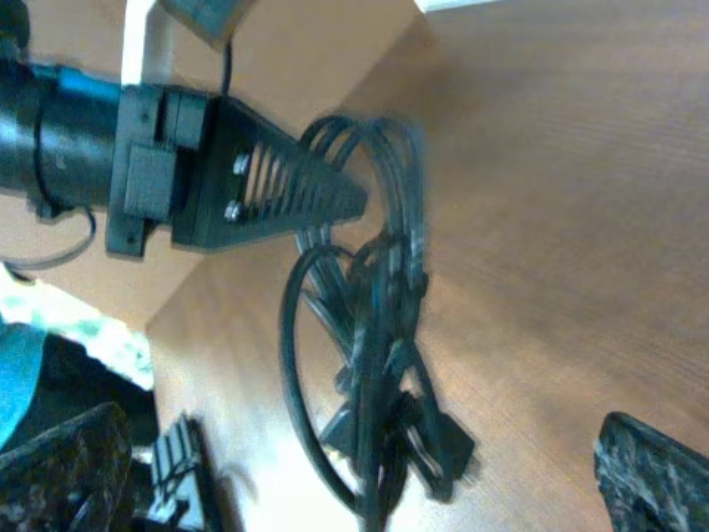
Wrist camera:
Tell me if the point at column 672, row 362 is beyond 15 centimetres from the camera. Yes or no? Yes.
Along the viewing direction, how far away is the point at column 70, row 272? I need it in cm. 80.6 centimetres, roughly.
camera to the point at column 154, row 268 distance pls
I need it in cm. I'd estimate 86.5 centimetres.
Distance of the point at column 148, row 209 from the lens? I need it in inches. About 6.9 inches.
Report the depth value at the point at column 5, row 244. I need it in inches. Maybe 29.1 inches.
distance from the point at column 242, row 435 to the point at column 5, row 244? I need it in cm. Just about 51.5 centimetres.
